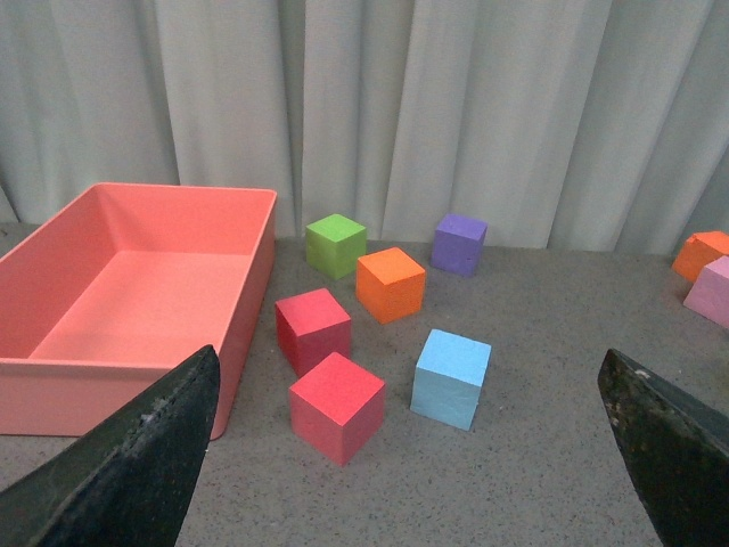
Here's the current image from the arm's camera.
Input: Would you say the point at (691, 495) is behind the point at (448, 288), depth-wise, from the camera's view?
Options: Yes | No
Output: No
Input: What's the depth of the point at (95, 396) in this frame?
Options: 0.354 m | 0.634 m | 0.197 m | 0.110 m
Output: 0.354 m
Input: I'd like to know the distance between the point at (551, 501) and the point at (341, 79).
Options: 0.332 m | 0.517 m
Output: 0.517 m
Input: The point at (341, 79) closer than 0.3 m to the lens?
Options: Yes | No
Output: No
Input: Tell me the distance between the point at (393, 230) and the point at (448, 288).
Options: 0.246 m | 0.422 m | 0.083 m | 0.143 m
Output: 0.143 m
Input: Of the two, the point at (551, 501) and the point at (606, 169), which one is farther back?
Options: the point at (606, 169) | the point at (551, 501)
Output: the point at (606, 169)
